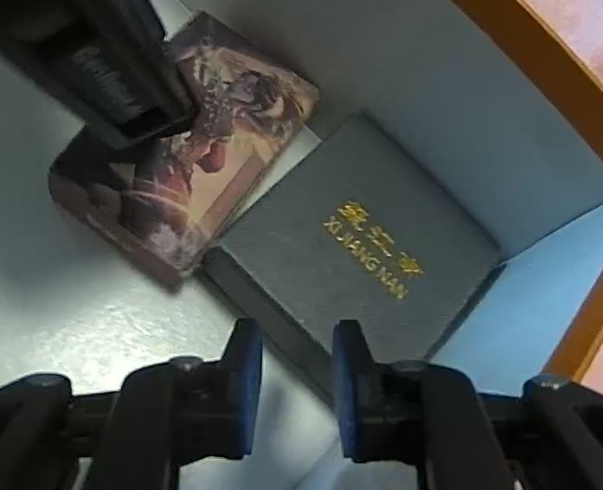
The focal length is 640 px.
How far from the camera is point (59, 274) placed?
0.688ft

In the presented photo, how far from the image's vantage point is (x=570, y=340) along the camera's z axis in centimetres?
14.0

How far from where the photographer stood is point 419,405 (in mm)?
96

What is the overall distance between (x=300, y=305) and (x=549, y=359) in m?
0.08

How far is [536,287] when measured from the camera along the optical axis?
0.596 ft

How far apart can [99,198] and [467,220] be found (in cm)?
12.5

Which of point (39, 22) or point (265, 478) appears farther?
point (265, 478)

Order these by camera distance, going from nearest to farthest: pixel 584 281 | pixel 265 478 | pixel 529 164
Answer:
pixel 584 281
pixel 529 164
pixel 265 478

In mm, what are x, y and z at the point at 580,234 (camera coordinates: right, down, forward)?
(82, -2, 179)

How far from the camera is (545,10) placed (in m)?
0.24

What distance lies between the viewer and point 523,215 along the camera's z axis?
205mm

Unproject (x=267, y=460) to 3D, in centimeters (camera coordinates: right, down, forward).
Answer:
(-1.1, 7.3, 21.3)

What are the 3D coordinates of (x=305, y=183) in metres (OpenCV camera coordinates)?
(0.001, -0.020, 0.211)

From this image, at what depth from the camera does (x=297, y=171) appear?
212 millimetres

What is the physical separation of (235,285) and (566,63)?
11.9 centimetres

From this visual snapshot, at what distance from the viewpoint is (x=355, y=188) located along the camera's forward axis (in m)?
0.21

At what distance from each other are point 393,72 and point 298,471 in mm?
137

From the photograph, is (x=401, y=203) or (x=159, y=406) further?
(x=401, y=203)

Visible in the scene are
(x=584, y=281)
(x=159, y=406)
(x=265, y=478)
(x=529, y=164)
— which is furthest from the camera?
(x=265, y=478)

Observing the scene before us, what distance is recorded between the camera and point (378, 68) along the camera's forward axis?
0.21 meters

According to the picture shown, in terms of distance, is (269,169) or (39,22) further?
(269,169)

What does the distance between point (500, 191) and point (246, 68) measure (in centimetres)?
10.0
